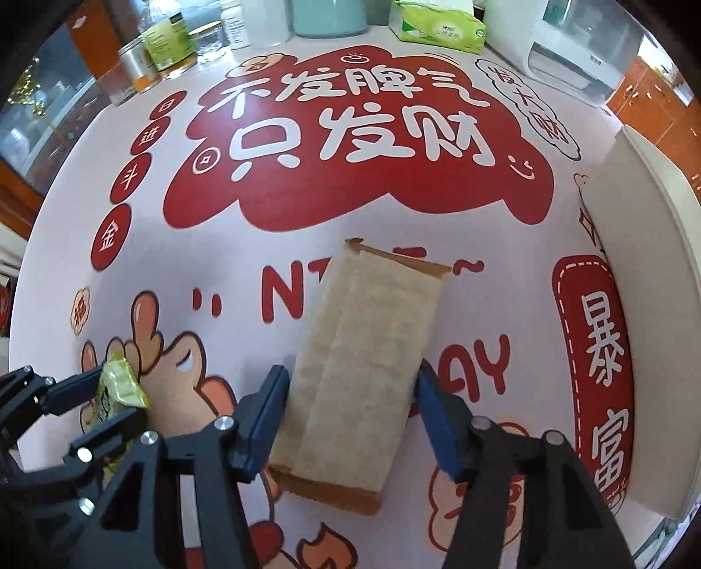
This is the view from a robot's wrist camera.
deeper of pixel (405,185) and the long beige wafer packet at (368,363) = pixel (405,185)
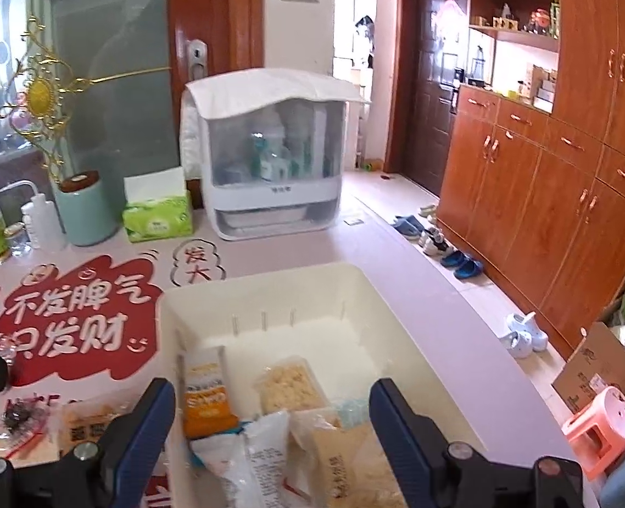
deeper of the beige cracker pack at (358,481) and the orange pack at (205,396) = orange pack
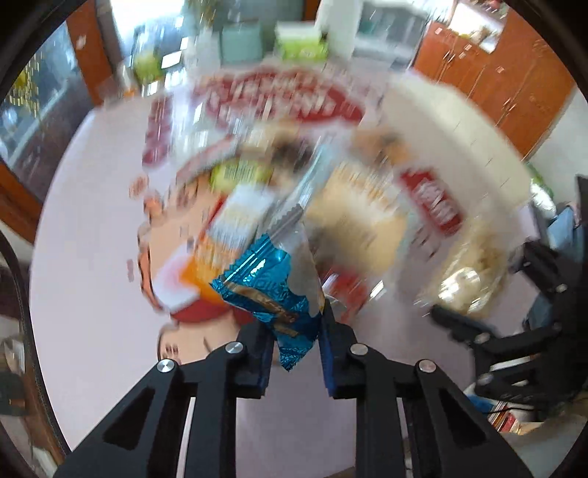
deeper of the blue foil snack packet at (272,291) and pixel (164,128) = pixel (164,128)
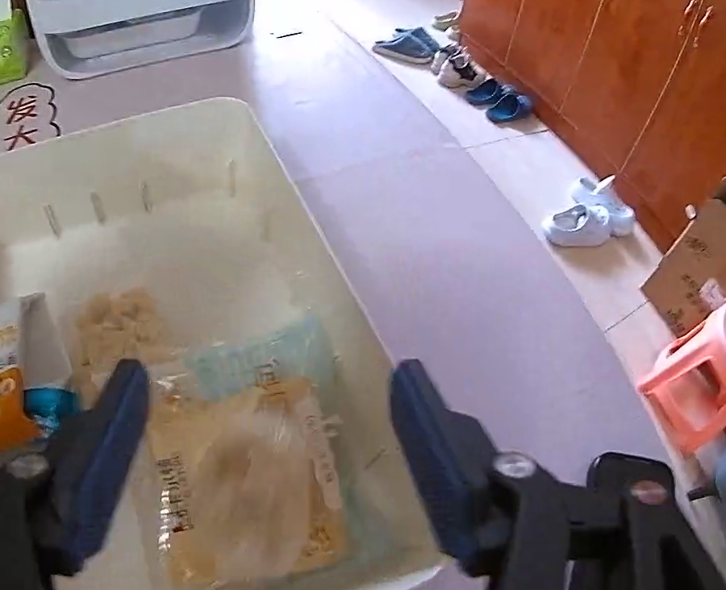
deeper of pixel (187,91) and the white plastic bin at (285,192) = pixel (187,91)
